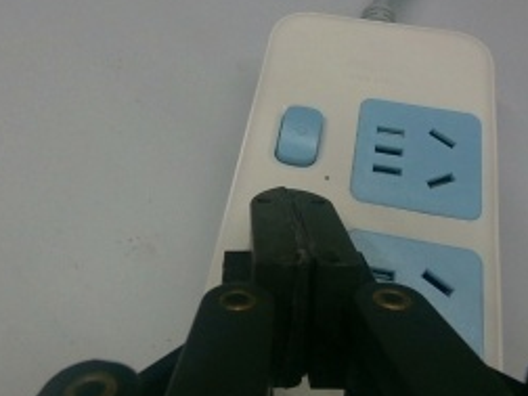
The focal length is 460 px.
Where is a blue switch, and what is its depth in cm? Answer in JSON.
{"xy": [300, 135], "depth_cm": 12.6}
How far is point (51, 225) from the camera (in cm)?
15.1
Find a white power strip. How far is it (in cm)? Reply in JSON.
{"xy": [388, 68], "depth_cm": 13.8}
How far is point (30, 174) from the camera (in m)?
0.160
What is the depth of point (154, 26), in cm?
19.0
